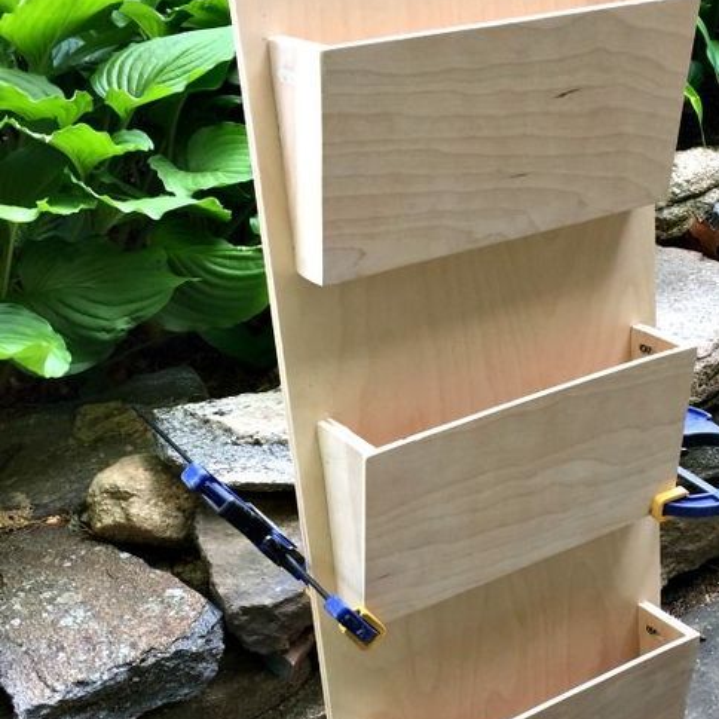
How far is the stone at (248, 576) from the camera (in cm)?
129.4
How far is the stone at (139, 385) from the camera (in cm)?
157.4
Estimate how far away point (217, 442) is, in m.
1.396
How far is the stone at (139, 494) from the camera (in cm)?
135.9
